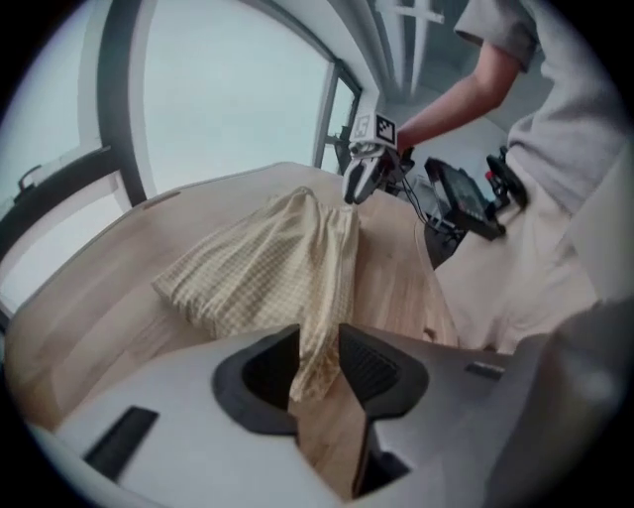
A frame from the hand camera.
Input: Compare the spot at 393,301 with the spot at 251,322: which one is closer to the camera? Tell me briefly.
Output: The spot at 251,322, I think.
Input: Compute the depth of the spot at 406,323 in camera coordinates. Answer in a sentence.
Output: It's roughly 0.187 m from the lens.
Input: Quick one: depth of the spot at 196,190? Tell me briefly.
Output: 0.356 m or so.
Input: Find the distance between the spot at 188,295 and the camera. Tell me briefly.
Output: About 0.133 m from the camera.
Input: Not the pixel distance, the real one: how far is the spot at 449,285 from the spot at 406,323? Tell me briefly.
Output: 0.145 m or so.
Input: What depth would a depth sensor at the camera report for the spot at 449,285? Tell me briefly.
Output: Maybe 0.236 m.
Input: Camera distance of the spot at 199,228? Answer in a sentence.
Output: It's 0.240 m away.
